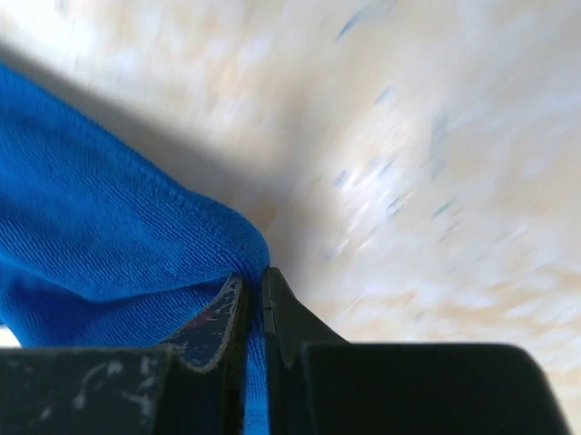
Prompt: Say the depth of pixel (113, 136). In mm, please.
Response: 151 mm.

Prompt: What distance is pixel (7, 169) from the camera at? In mm, please.
Response: 148 mm.

Prompt: Find the distance between pixel (405, 328) and the camera. In mm, please.
Response: 188 mm.

Prompt: Work out how far pixel (259, 282) is from the camera's viewpoint. In mm, please.
Response: 129 mm.

Prompt: What's farther from the viewpoint: pixel (455, 338) or pixel (515, 87)?
Response: Pixel (455, 338).

Prompt: At what distance from the camera does pixel (304, 213) appear? In mm, please.
Response: 167 mm.

Prompt: Estimate the distance that separates pixel (113, 136) and pixel (515, 87). In mm, please.
Response: 153 mm.

